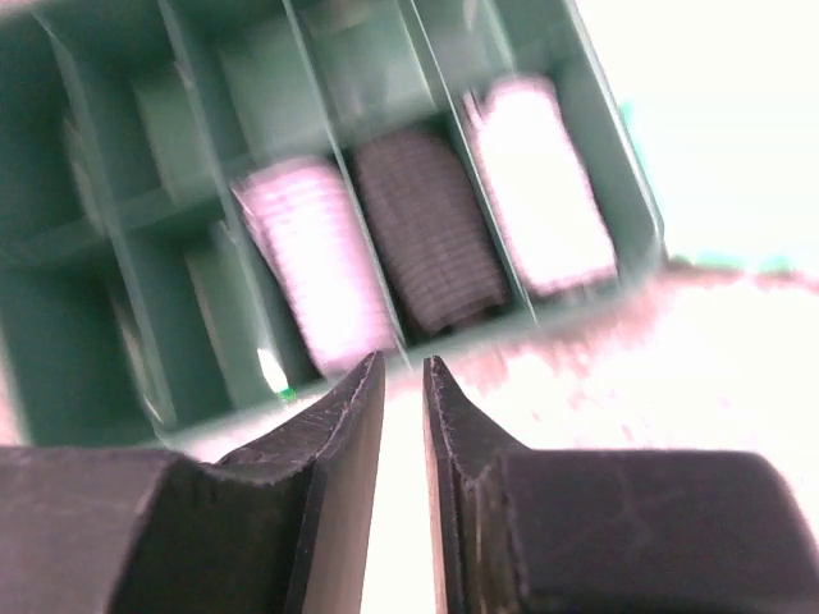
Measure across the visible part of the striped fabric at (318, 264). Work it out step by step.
Real span: about 4.7 cm
Opposite edges: (279, 280), (365, 245)
Span in pixels = sqrt((365 - 279)^2 + (280 - 245)^2) = 93 px
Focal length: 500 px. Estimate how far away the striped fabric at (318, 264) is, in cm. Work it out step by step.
Depth = focal length * real span / span in pixels = 500 * 4.7 / 93 = 25.3 cm
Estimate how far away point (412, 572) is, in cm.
29.4
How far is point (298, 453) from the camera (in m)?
0.078
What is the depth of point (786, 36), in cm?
26.7
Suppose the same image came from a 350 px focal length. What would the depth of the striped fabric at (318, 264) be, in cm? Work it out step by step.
Depth = focal length * real span / span in pixels = 350 * 4.7 / 93 = 17.7 cm
